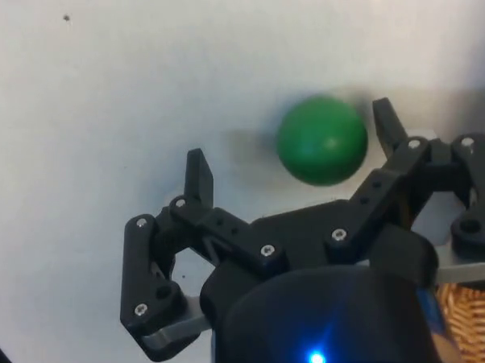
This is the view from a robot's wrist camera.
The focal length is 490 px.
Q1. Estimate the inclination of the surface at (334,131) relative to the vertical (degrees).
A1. 39

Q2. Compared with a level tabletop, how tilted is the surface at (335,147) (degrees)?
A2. 31

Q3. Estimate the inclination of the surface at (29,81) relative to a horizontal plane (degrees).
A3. 0

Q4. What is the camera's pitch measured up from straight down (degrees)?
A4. 38

